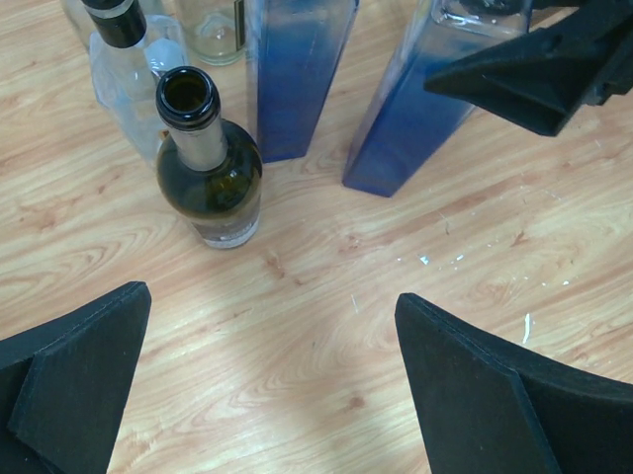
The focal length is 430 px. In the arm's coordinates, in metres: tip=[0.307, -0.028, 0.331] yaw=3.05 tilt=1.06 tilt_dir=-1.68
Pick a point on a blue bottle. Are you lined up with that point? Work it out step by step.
Blue bottle: at (298, 29)
Where the gripper would land if lowered vertically: (265, 314)
Offset right in the image ≈ 0.014 m
Offset up in the image ≈ 0.163 m
Image right, in the arm's axes = (cos(yaw), sin(yaw)) = (cos(3.05), sin(3.05)) = (-0.996, 0.091)
Image up, in the arm's axes = (-sin(yaw), cos(yaw)) = (-0.091, -0.996)
Move = offset right × image right + offset up × image up = 0.014 × (-0.996, 0.091) + 0.163 × (-0.091, -0.996) = (-0.029, -0.161) m
Goal = tip + move = (0.307, -0.028) + (-0.029, -0.161) = (0.278, -0.189) m
Length of the move = √((-0.029)² + (-0.161)²) = 0.164 m
Lined up (within 0.02 m)? 0.164 ≥ 0.02, so no
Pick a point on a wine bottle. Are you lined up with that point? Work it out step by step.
Wine bottle: at (208, 155)
Where the gripper would land if lowered vertically: (265, 314)
Offset right in the image ≈ -0.034 m
Offset up in the image ≈ 0.080 m
Image right, in the arm's axes = (cos(yaw), sin(yaw)) = (cos(3.05), sin(3.05)) = (-0.996, 0.091)
Image up, in the arm's axes = (-sin(yaw), cos(yaw)) = (-0.091, -0.996)
Move = offset right × image right + offset up × image up = -0.034 × (-0.996, 0.091) + 0.080 × (-0.091, -0.996) = (0.027, -0.083) m
Goal = tip + move = (0.307, -0.028) + (0.027, -0.083) = (0.334, -0.111) m
Length of the move = √(0.027² + (-0.083)²) = 0.087 m
Lined up (within 0.02 m)? 0.087 ≥ 0.02, so no
